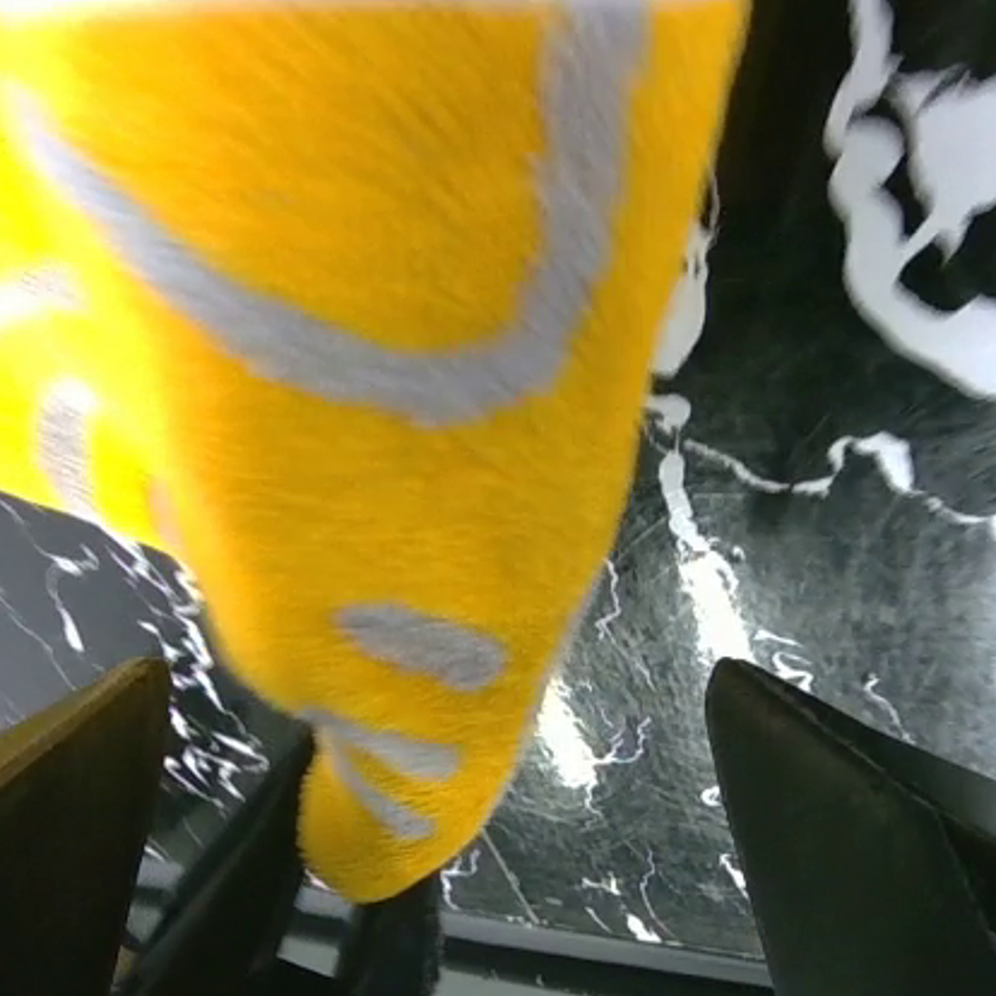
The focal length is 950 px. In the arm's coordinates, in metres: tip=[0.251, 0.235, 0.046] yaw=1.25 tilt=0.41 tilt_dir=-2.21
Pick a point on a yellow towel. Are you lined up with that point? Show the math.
Yellow towel: at (263, 273)
Spot straight below the gripper: (436, 683)
Gap right in the image ~ -0.001 m
Gap up in the image ~ 0.082 m
Image right, in the arm's axes = (cos(yaw), sin(yaw)) = (cos(1.25), sin(1.25)) = (0.315, 0.949)
Image up, in the arm's axes = (-sin(yaw), cos(yaw)) = (-0.949, 0.315)
Move = gap right * image right + gap up * image up = -0.001 * (0.315, 0.949) + 0.082 * (-0.949, 0.315) = (-0.078, 0.025) m
Goal = tip + move = (0.251, 0.235) + (-0.078, 0.025) = (0.173, 0.260) m
Length of the move = sqrt((-0.078)**2 + 0.025**2) = 0.082 m
Lined up (within 0.02 m)? 0.082 >= 0.02, so no
